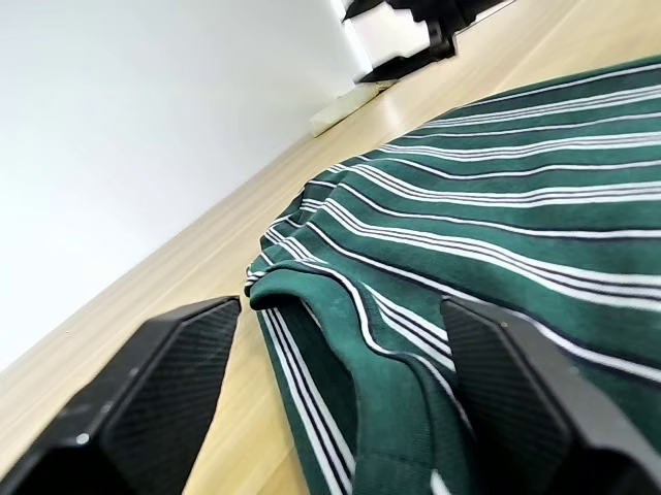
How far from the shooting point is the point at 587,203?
13.1 cm

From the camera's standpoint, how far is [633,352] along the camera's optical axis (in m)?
0.075

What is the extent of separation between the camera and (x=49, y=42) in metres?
0.499

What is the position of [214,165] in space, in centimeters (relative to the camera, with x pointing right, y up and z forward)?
(-27.3, 23.4, 71.4)

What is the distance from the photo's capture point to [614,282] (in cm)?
9.7

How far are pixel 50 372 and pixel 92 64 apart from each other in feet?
1.704

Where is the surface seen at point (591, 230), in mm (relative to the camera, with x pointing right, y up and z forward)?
(100, 15, 121)

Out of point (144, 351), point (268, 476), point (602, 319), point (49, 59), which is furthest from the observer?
point (49, 59)

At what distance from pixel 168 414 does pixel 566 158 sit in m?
0.201

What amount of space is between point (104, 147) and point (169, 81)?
0.190m

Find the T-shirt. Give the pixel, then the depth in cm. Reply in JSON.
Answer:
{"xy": [496, 226], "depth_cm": 15.0}

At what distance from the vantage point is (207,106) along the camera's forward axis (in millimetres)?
690

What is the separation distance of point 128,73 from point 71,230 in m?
0.311

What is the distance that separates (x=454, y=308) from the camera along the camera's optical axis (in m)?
0.085

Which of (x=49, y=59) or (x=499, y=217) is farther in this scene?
(x=49, y=59)

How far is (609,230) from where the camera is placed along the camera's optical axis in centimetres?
11.6

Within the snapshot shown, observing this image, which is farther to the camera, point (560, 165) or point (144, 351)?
point (560, 165)

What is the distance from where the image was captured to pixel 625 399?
7.1cm
